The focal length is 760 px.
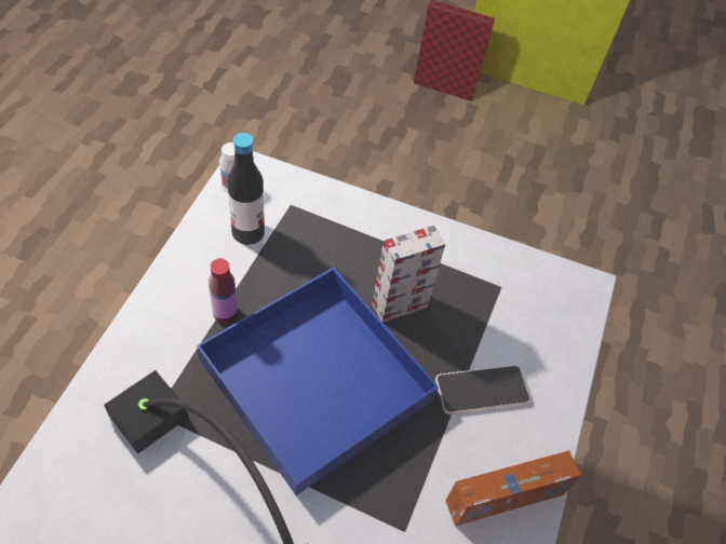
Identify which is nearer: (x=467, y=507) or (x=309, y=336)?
(x=467, y=507)

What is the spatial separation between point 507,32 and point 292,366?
1.929 meters

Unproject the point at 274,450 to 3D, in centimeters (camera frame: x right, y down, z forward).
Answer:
(-13.1, 26.6, 111.9)

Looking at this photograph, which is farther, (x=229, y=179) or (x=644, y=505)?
(x=644, y=505)

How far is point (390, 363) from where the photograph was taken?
122.2 cm

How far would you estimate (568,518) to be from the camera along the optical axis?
6.371 feet

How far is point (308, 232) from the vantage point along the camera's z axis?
1363mm

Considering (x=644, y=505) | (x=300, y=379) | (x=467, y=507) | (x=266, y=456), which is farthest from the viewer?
(x=644, y=505)

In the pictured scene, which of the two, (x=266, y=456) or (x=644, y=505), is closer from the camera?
(x=266, y=456)

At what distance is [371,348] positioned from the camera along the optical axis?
4.050 ft

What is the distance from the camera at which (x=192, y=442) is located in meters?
1.118

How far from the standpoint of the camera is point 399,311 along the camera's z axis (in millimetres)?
1261

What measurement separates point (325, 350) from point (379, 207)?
12.73 inches

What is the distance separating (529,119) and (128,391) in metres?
2.059

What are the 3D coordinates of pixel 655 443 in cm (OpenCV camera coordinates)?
(79.1, 46.4, 208.5)

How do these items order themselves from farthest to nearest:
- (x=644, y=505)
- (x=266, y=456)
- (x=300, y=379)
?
(x=644, y=505), (x=300, y=379), (x=266, y=456)

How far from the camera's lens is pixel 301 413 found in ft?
3.795

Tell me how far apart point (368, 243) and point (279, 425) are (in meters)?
0.385

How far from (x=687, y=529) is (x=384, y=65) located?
1.869 m

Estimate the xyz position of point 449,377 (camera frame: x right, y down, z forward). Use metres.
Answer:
(0.138, 0.168, 1.211)

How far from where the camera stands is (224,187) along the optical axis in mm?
1391

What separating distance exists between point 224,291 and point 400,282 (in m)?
0.274

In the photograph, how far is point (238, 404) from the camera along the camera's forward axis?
1.111 m
